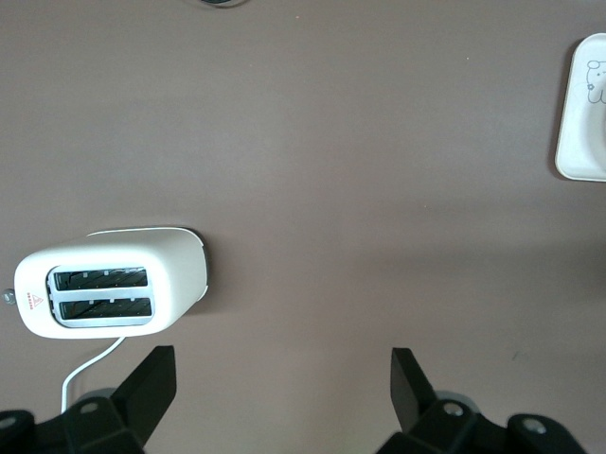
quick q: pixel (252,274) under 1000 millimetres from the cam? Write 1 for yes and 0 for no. 1
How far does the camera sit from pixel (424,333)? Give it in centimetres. 64.3 centimetres
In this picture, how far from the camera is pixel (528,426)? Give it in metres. 0.096 metres
